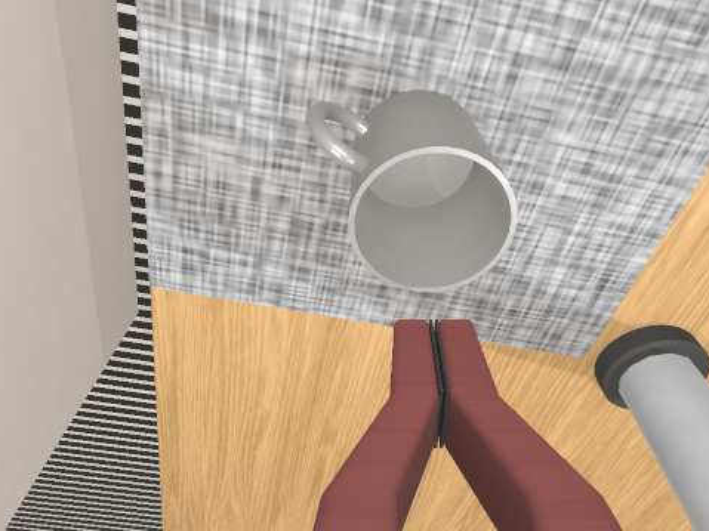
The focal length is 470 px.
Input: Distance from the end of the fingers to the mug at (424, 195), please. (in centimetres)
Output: approx. 21.3 cm
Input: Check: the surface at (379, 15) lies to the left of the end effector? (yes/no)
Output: yes
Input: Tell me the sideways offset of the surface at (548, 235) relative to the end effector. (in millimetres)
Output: right: 117 mm
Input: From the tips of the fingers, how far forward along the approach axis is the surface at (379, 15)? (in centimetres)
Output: approx. 20.8 cm
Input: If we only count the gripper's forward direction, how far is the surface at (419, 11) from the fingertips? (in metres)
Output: approx. 0.208 m
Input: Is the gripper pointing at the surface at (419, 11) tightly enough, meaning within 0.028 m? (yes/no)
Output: no
